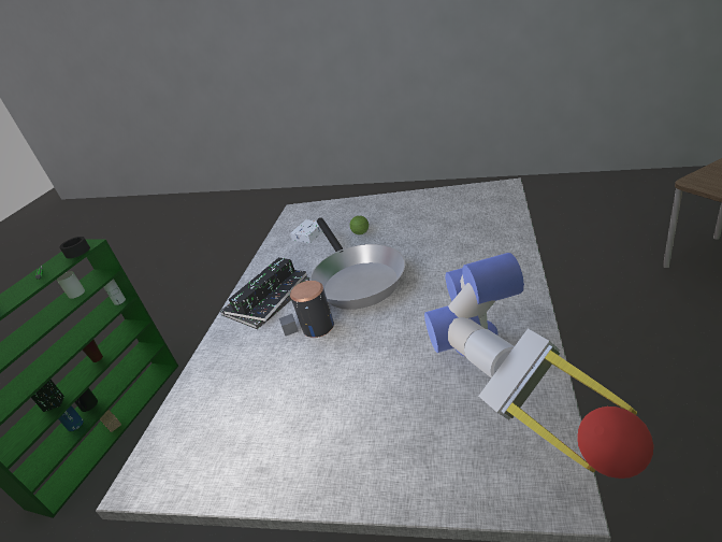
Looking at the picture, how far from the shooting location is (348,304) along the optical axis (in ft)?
3.63

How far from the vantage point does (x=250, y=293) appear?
1.16m

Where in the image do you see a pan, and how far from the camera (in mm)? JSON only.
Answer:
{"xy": [358, 272], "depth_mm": 1246}

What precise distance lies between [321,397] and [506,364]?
0.42 meters

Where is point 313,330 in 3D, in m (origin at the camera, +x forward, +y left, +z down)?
(1.054, 0.105, 0.130)

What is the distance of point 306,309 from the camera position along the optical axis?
3.350ft

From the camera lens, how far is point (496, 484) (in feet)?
2.32

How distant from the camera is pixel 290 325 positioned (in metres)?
1.09

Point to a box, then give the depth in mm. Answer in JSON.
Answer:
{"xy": [306, 231], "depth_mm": 1445}

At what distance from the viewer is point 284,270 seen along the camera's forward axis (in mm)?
1242

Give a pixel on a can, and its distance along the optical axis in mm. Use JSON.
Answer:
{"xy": [312, 309], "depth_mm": 1022}

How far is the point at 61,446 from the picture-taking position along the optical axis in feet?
6.55

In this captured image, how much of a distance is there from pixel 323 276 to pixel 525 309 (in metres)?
0.50

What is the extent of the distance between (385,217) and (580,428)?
1.05 metres

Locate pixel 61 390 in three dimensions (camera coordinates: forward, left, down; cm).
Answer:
(205.0, 126.4, 50.6)

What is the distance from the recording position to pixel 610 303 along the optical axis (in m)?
2.25

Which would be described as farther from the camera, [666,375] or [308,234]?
[666,375]

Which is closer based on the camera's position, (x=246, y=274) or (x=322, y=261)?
(x=322, y=261)

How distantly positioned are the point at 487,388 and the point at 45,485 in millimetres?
2192

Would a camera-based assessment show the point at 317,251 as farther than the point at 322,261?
Yes
